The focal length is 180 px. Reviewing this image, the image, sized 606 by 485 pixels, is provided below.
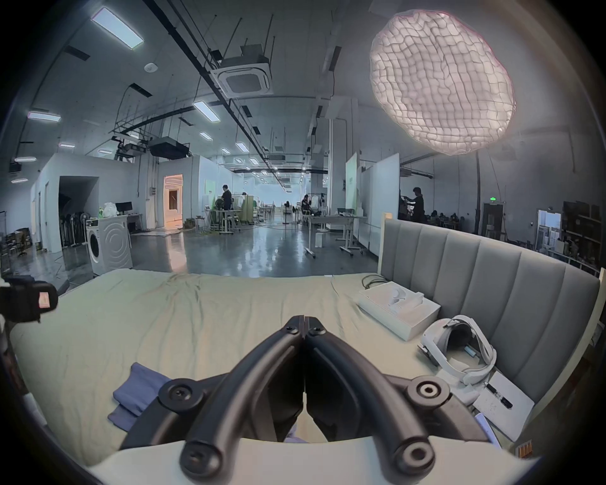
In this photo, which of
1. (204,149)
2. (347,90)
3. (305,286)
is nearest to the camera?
(305,286)

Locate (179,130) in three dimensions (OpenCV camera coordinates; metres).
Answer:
(-4.922, -4.488, 5.156)

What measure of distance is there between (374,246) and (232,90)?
14.043 feet

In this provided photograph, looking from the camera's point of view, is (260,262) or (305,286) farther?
(260,262)

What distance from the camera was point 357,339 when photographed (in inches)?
20.28

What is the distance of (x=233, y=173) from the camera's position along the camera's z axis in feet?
22.794

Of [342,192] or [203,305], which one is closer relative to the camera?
[203,305]

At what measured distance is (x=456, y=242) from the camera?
1.625 feet

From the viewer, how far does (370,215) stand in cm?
357.6

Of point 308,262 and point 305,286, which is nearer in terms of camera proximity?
point 305,286

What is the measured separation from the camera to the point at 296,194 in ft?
23.376

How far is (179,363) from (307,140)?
8.206 metres

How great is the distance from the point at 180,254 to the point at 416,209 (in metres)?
5.347

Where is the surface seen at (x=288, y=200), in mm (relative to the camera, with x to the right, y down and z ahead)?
(-588, -1733, 7138)

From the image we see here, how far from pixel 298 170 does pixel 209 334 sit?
23.936 ft

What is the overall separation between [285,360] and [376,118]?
791.3 cm

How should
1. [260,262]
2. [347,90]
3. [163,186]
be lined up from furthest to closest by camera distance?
[163,186], [347,90], [260,262]

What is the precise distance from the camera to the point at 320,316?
0.651m

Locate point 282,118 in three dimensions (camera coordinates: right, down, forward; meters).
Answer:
(-0.843, -5.026, 6.142)

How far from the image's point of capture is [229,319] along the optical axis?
0.596m

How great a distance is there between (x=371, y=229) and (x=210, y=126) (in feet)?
23.150

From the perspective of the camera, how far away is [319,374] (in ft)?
0.234

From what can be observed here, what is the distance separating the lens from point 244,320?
60.3 centimetres
